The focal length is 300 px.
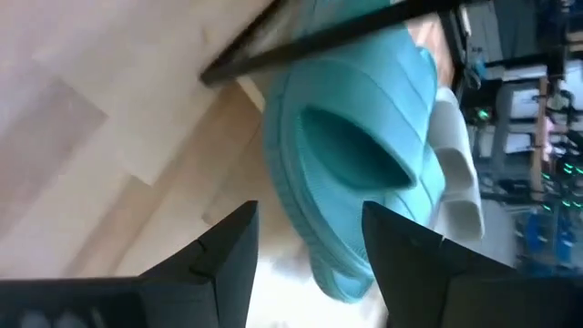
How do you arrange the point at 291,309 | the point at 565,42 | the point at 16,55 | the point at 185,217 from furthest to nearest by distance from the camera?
the point at 565,42
the point at 291,309
the point at 185,217
the point at 16,55

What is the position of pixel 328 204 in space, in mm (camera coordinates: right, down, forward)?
(21, 23, 157)

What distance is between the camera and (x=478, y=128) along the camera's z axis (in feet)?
11.183

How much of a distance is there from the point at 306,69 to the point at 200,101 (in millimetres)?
95

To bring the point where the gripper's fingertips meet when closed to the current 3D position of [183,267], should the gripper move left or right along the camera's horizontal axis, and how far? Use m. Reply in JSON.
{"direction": "left", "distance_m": 0.032}

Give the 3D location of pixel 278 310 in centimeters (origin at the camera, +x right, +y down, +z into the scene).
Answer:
(-1.0, 13.8, 27.5)

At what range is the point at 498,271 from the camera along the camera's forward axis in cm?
6.3

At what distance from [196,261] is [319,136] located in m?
0.107

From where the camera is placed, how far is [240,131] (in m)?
0.238

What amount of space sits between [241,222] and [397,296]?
4.8cm

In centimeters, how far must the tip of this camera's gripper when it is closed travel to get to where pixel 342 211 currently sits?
6.0

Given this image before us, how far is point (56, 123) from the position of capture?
152 millimetres

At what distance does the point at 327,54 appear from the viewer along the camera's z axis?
0.147m

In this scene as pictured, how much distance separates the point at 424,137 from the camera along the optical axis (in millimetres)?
174

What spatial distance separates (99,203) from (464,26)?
29.78 inches

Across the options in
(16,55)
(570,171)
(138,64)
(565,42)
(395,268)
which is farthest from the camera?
(565,42)

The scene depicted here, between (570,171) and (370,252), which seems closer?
(370,252)

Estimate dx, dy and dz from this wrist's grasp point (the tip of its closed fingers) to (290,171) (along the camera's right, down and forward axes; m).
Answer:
(-0.010, -0.014, 0.036)

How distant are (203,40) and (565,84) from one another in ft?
14.485

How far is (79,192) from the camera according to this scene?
0.160m

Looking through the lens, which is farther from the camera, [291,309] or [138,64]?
[291,309]

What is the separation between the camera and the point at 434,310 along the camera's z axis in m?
0.067

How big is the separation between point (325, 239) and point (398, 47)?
11.1 centimetres

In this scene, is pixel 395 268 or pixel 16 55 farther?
pixel 16 55

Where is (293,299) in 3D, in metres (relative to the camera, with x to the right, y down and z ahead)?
(0.004, 0.135, 0.290)

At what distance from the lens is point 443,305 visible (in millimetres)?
63

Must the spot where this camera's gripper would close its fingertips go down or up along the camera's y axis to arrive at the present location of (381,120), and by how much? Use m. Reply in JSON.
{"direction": "up", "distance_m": 0.039}
